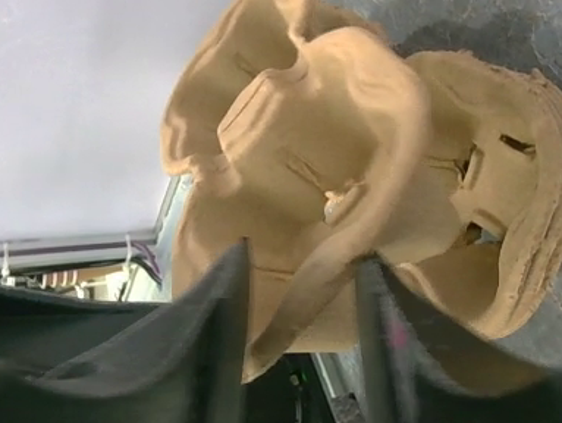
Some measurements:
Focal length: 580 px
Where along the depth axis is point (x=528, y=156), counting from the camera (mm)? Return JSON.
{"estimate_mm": 231}
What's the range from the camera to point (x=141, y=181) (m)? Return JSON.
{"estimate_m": 0.688}
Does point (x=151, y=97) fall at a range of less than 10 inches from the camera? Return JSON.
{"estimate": false}
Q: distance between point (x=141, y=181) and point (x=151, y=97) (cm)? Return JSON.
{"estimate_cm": 13.4}
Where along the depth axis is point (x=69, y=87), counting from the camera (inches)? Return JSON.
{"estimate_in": 21.3}
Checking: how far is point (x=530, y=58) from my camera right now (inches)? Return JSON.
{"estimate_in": 9.7}
